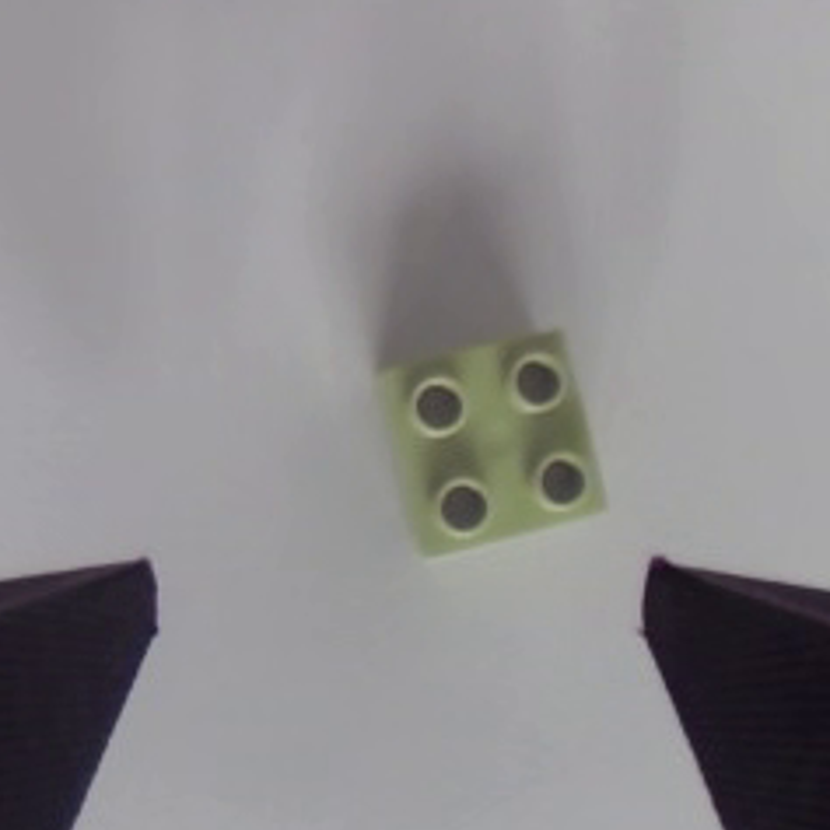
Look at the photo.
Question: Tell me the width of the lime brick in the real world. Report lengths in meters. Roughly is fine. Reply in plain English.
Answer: That'd be about 0.03 meters.

